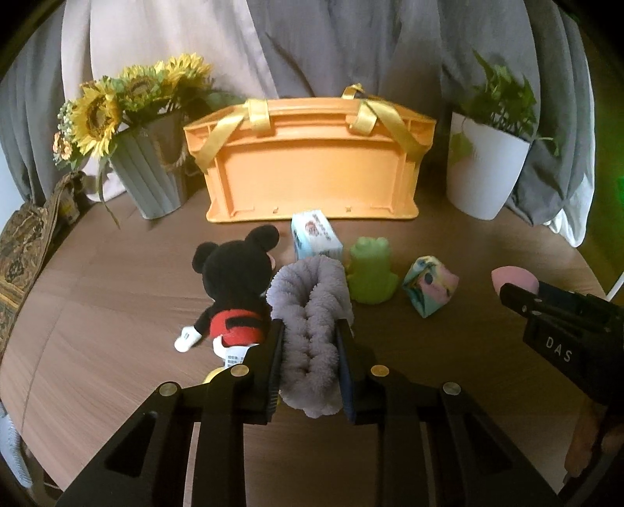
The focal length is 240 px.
Which is further off, the spot at (226, 160) or the spot at (242, 79)?
the spot at (242, 79)
In terms of distance to the camera, which is greater: the spot at (282, 201) or the spot at (502, 284)?
the spot at (282, 201)
The spot at (288, 119): less than 5.6 inches from camera? (Y/N)
N
Measure the spot at (502, 284) to the spot at (300, 315), straight line. Report lengths in inches.
~6.8 inches
What distance is the spot at (300, 315) from the camera at, in inches?
~4.4 inches
Can you measure the spot at (242, 79) to the spot at (288, 119), in inches?
~8.9 inches
Does the gap between the lens and the spot at (457, 153) exceed 20 inches? (Y/N)
N
